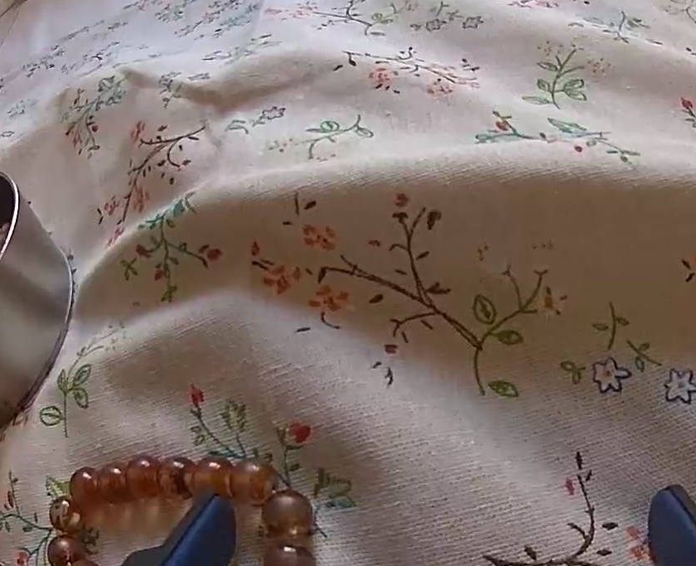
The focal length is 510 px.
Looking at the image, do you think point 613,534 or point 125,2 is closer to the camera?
point 613,534

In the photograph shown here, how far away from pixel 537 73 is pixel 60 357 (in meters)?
0.211

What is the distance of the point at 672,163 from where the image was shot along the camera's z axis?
10.8 cm

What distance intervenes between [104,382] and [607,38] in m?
0.231

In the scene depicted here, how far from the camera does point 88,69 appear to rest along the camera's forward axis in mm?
310

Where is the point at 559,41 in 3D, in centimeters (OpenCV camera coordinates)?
(8.3, -10.5, 18.5)

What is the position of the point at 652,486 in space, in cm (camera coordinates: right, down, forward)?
(6.7, 4.4, 9.2)

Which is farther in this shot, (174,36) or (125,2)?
(125,2)

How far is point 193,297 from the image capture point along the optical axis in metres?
0.153

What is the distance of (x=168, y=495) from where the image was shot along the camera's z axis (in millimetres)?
120

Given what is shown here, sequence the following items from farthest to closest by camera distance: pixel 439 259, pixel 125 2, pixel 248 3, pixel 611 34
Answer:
pixel 125 2 → pixel 248 3 → pixel 611 34 → pixel 439 259

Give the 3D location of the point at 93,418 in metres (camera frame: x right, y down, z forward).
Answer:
(-0.082, 0.038, 0.142)

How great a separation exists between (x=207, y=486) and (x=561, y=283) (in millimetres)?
103

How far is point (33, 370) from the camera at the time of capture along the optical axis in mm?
165

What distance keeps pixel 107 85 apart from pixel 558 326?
237 millimetres

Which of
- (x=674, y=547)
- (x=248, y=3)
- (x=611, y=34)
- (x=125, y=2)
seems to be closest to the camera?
(x=674, y=547)

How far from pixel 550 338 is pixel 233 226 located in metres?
0.094

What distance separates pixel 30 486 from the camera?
0.134m

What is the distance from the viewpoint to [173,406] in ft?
0.441

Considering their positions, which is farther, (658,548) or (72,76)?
(72,76)

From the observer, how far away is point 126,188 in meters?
0.193

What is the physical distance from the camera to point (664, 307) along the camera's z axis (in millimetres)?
113

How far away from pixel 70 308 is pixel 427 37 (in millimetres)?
188
